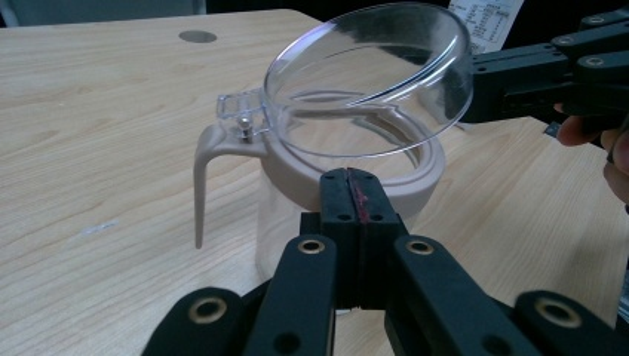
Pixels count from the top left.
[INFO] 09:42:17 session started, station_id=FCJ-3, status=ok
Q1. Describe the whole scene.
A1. A clear container with a pale rim, a handle and a raised transparent lid stands on a light wood-grain table. A black gripper reaches in from the bottom of the view, and another black tool extends from the right near the lid. Part of a person's hand is visible at the right edge.

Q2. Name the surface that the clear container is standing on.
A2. The clear container is standing on a light wood-grain table.

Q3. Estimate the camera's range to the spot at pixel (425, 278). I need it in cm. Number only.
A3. 6.1

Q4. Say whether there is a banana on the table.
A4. No, there is no banana on the table.

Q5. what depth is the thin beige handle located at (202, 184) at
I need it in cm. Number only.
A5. 14.1

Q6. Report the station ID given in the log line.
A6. FCJ-3

